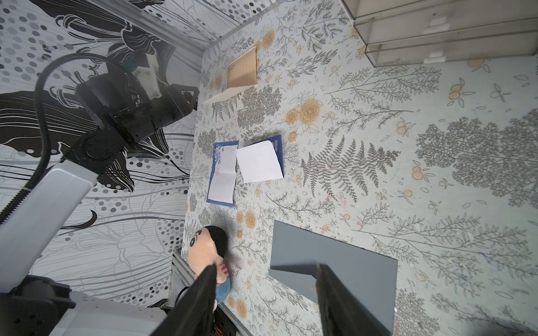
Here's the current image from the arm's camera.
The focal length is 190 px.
[request] Tell me the sideways distance I'd have to cover to line up with the dark grey envelope near <334, 256>.
[reply] 111 mm right.
[request] What is the remaining forward travel for the fingers to reach the dark grey envelope near <334, 256>?
[reply] Around 155 mm.
